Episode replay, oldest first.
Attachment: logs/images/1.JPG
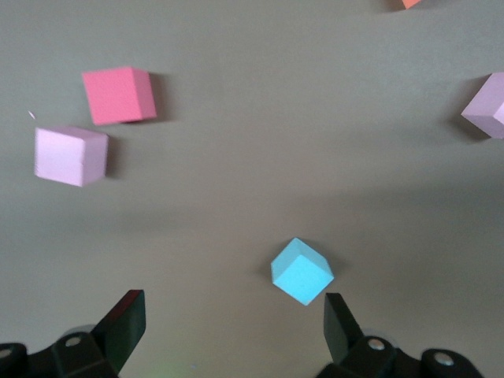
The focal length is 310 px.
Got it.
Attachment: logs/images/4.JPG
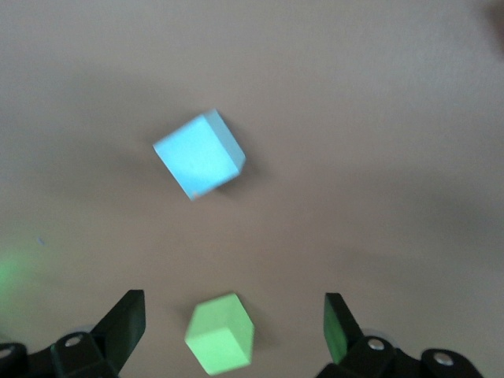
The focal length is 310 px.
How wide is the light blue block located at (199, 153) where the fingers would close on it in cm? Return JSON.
{"result_cm": 7.4}
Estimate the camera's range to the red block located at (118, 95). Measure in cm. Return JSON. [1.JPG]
{"result_cm": 36.1}
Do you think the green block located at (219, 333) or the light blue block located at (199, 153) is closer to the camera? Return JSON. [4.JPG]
{"result": "light blue block"}
